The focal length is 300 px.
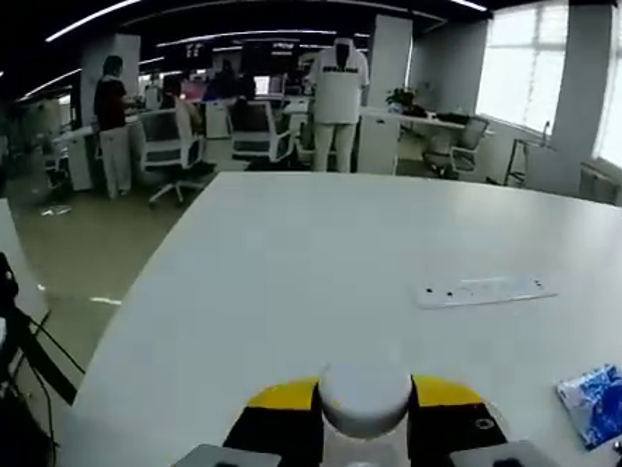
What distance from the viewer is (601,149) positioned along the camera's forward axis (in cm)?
165.1

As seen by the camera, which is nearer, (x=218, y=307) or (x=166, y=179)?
(x=218, y=307)

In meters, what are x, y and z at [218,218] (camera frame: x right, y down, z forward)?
(-0.204, -0.033, 0.631)

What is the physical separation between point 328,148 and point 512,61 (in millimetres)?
2910

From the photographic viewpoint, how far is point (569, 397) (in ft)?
0.678

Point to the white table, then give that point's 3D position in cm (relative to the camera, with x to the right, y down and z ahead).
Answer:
(329, 251), at (3.3, 3.1, 51.8)

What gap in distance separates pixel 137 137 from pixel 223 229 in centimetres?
297.9

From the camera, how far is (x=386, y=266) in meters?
0.477

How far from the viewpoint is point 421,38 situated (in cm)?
552.2

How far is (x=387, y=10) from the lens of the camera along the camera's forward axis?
430.6 cm

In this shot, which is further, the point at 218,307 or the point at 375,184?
the point at 375,184

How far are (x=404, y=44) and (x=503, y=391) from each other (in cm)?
617.3

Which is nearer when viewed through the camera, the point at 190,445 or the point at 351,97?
the point at 190,445

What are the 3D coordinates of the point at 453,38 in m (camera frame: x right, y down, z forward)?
(2.438, -3.701, 4.165)

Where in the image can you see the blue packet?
(601, 402)

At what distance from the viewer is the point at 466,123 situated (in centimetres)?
290.4

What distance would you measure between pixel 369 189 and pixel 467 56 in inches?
187.87

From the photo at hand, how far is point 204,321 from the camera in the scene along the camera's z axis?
1.198 ft

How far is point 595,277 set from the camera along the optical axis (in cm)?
41.8
